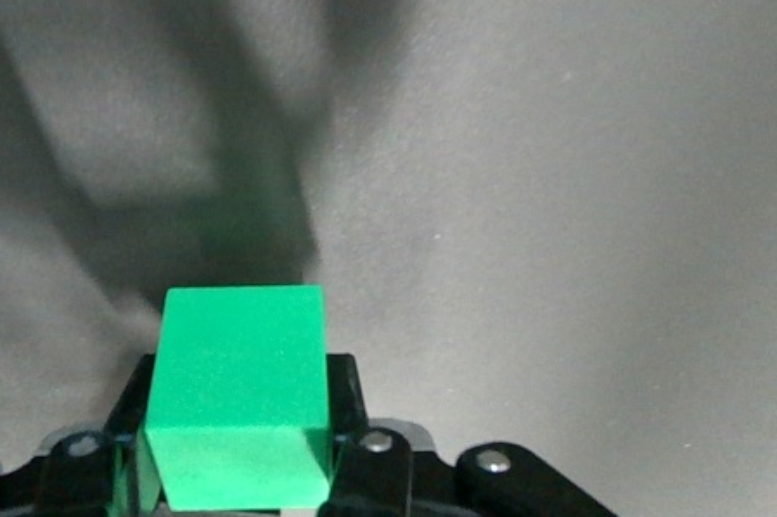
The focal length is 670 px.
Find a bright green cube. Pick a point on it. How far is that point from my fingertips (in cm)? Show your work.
Where the fingertips would meet: pixel (248, 421), depth ~ 16.4 cm
Bright green cube: pixel (237, 403), depth ~ 12.7 cm
Ahead = object depth - fingertip depth = 12.7 - 16.4 = -3.7 cm
Right of the fingertips ~ 0.0 cm
Down from the fingertips ~ -1.8 cm
Total distance = sqrt(ahead**2 + right**2 + down**2) = sqrt((-3.7)**2 + 0.0**2 + (-1.8)**2) = 4.1 cm
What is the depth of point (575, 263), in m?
0.172
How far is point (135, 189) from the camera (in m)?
0.141
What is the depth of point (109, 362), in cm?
18.2
